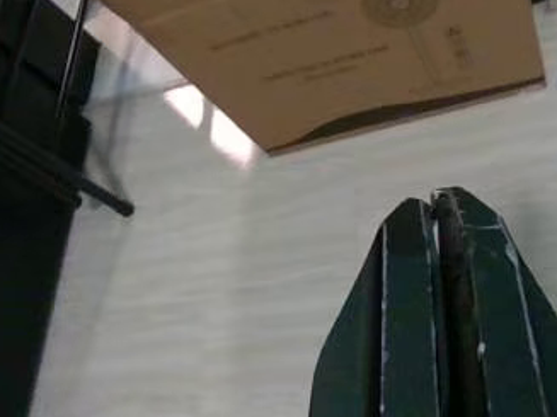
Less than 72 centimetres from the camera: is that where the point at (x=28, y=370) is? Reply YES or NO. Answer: NO.
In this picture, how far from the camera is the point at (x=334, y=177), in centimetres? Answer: 100.3 centimetres.
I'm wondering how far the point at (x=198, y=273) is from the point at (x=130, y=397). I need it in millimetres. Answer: 185 millimetres.
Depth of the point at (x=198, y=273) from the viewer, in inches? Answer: 41.3 inches.
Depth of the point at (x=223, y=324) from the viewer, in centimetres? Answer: 99.2 centimetres.
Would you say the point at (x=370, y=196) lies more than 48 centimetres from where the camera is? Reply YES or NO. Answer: YES.
